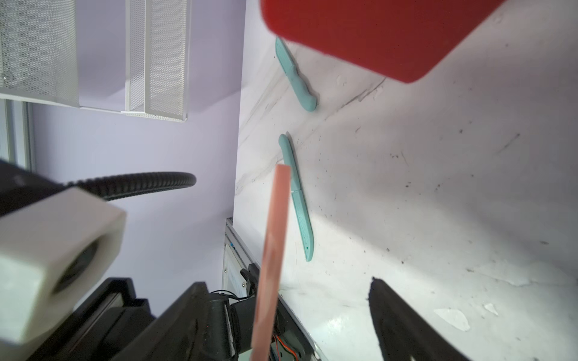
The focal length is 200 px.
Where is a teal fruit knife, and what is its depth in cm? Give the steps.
Pixel: (299, 205)
Endpoints: (283, 134), (312, 258)
Size in the image = sqrt((312 - 283)^2 + (258 - 134)^2) = 127 px
Real size: about 17.0 cm
Depth = focal length * real size / size in the image = 200 * 17.0 / 127 = 26.8 cm
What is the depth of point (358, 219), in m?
0.196
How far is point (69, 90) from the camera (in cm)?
34.0
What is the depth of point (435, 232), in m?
0.140
